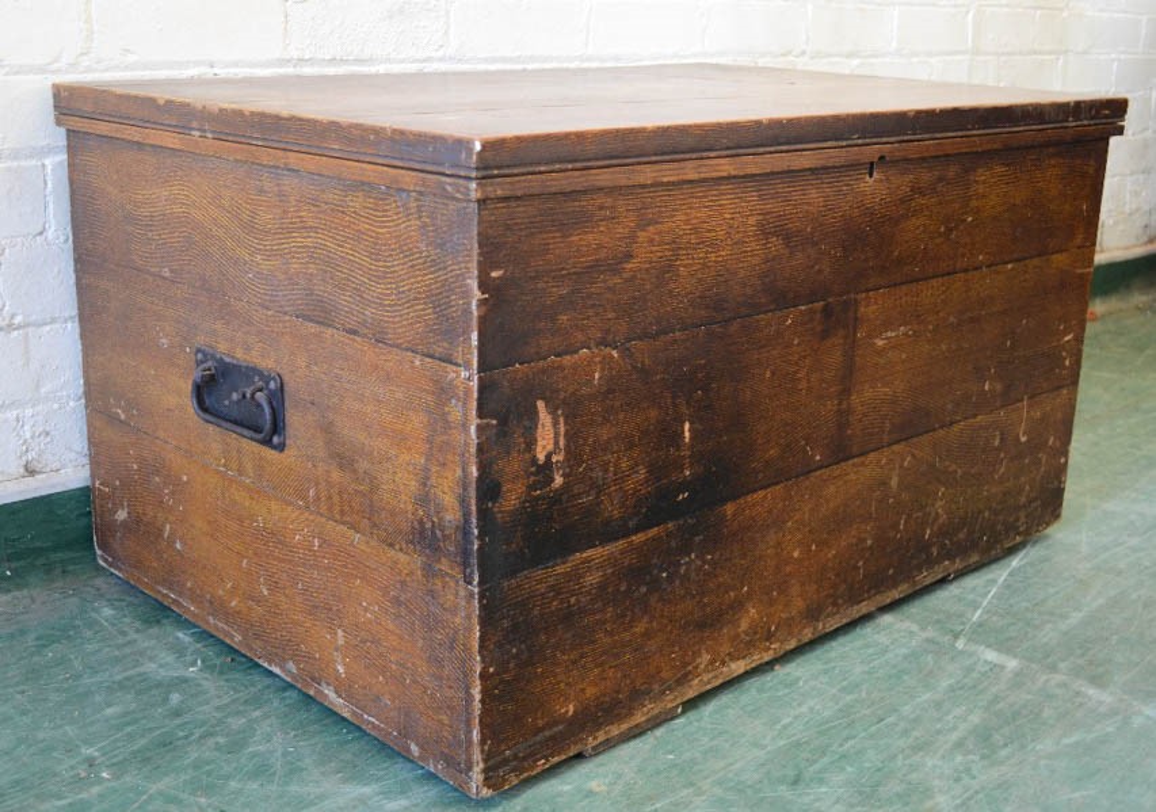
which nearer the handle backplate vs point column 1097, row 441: handle backplate
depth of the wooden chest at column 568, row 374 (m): 1.7
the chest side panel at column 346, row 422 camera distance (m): 1.7
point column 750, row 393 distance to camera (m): 1.9
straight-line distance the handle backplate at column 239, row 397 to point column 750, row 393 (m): 0.5
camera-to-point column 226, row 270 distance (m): 1.9
